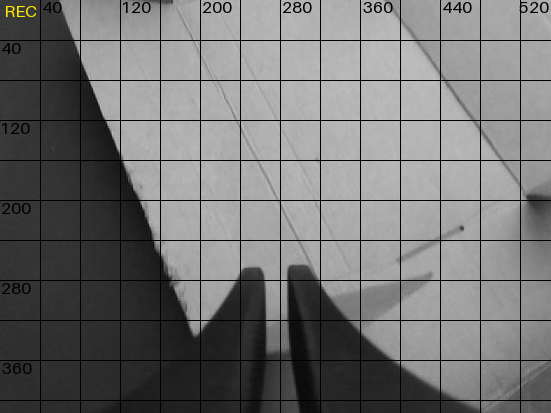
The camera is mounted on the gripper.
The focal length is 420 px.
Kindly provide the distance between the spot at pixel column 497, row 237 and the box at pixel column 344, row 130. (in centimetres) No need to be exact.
Roughly 14 cm.
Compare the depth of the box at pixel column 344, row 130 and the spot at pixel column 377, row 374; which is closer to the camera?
The spot at pixel column 377, row 374.
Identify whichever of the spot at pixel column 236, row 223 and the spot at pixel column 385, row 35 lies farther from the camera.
The spot at pixel column 385, row 35.
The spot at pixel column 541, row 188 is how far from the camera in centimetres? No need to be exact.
Roughly 33 cm.
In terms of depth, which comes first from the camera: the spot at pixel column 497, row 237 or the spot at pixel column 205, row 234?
The spot at pixel column 205, row 234.
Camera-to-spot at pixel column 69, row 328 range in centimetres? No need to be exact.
Roughly 27 cm.
